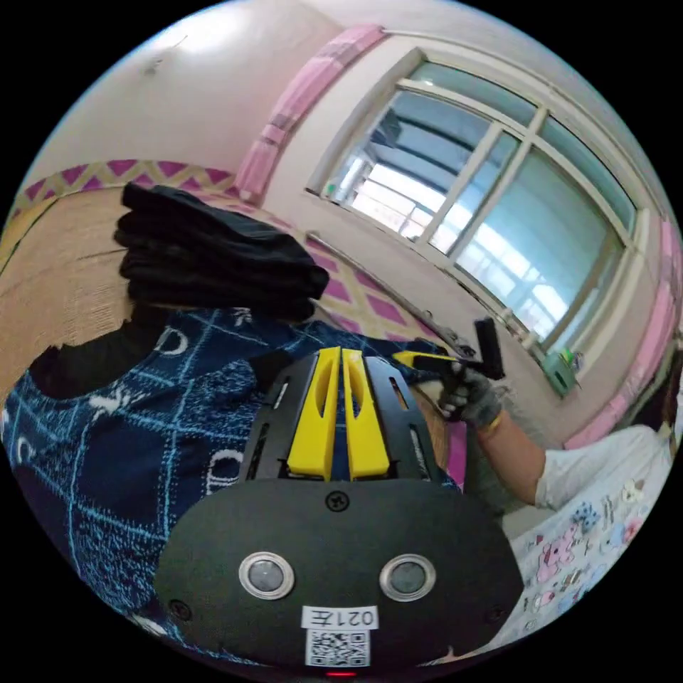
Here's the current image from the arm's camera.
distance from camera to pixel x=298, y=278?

33.5cm

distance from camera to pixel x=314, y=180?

114.2cm

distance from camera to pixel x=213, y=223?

23.6cm

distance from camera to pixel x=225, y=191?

126.0cm

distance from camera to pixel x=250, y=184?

118.9cm

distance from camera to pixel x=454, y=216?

96.9cm

